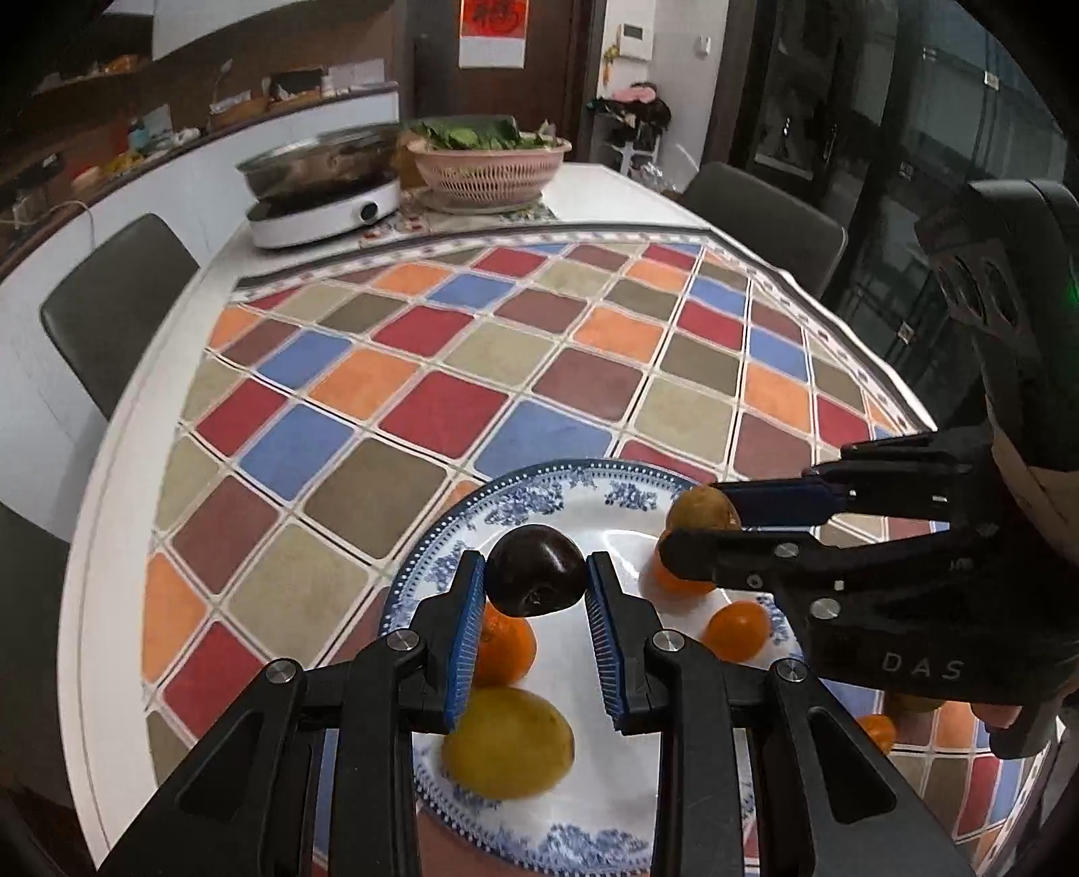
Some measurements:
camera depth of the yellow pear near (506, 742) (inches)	4.6
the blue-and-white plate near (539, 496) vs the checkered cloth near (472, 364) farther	checkered cloth
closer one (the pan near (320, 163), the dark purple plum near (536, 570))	dark purple plum
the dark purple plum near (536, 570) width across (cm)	2.8
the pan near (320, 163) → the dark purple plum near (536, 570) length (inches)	22.2
